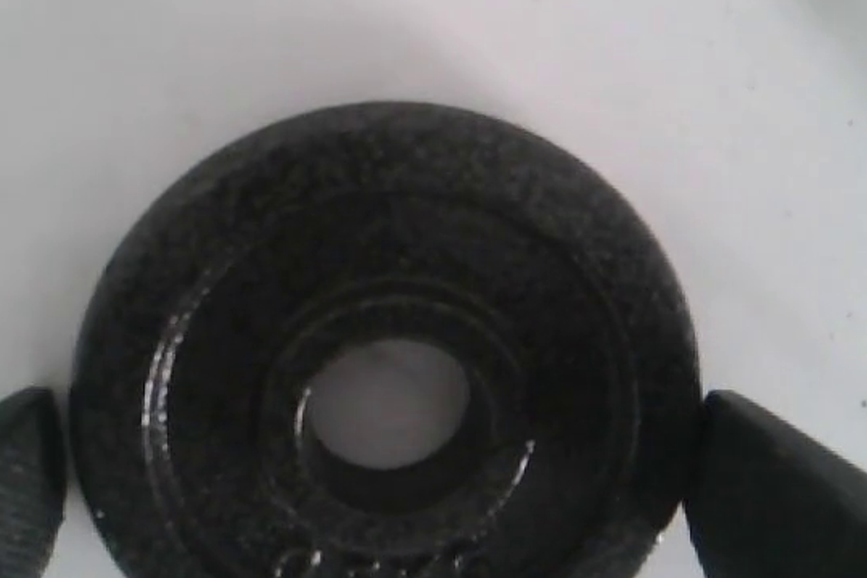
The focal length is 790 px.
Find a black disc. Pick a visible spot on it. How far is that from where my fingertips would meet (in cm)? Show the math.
Where the fingertips would meet: at (375, 443), depth ≈ 12.0 cm
Black disc: at (343, 229), depth ≈ 10.4 cm
Ahead = object depth - fingertip depth = 10.4 - 12.0 = -1.6 cm
Right of the fingertips ≈ -0.4 cm
Down from the fingertips ≈ -3.2 cm
Distance = √(ahead² + right² + down²) = √((-1.6)² + (-0.4)² + (-3.2)²) = 3.6 cm
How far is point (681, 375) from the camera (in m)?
0.11
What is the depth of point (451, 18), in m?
0.11
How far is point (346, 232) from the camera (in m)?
0.10
